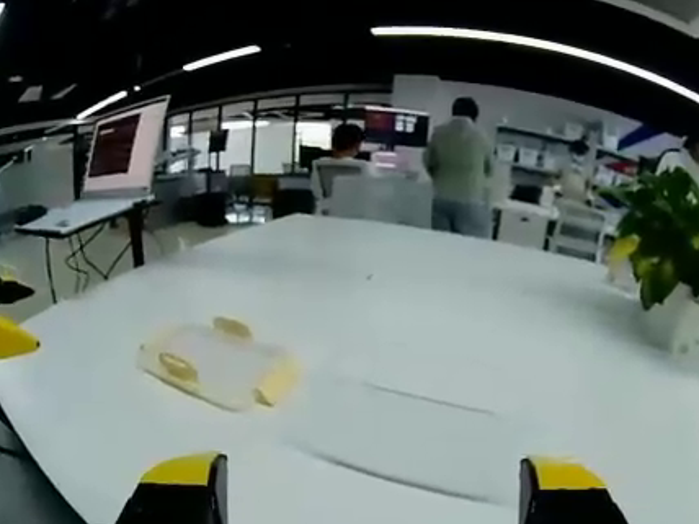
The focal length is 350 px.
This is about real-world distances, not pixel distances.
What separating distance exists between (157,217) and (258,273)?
16.625 ft

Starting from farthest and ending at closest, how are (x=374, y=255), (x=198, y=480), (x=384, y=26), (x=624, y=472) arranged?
(x=384, y=26)
(x=374, y=255)
(x=624, y=472)
(x=198, y=480)

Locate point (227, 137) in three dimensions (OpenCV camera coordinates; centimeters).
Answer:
(-209.8, -220.2, 548.4)

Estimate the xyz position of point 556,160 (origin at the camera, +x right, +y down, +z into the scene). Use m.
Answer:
(3.303, -1.769, 4.750)

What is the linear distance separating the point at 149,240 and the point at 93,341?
445.0 centimetres

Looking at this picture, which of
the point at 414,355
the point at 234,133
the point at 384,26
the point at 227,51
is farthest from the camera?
the point at 234,133

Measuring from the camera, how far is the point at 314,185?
110.46 inches

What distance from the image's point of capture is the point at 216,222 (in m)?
4.911

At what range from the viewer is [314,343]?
41.6 centimetres

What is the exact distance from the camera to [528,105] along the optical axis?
472.9 cm

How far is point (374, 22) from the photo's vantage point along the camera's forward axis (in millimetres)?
4019

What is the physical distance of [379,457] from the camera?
242 millimetres

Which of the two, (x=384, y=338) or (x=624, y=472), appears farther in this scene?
(x=384, y=338)

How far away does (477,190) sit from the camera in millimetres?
2660

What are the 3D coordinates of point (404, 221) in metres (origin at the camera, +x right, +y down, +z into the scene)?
(0.255, -0.195, 1.608)

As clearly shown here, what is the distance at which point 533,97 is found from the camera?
466.6cm

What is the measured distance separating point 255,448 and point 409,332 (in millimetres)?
272

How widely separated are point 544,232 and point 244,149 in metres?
4.848

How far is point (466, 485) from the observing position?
21.1 centimetres

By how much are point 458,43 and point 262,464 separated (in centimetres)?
579.7

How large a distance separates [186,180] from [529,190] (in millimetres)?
5289

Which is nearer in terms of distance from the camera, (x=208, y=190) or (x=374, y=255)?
(x=374, y=255)

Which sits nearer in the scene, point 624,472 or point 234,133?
point 624,472
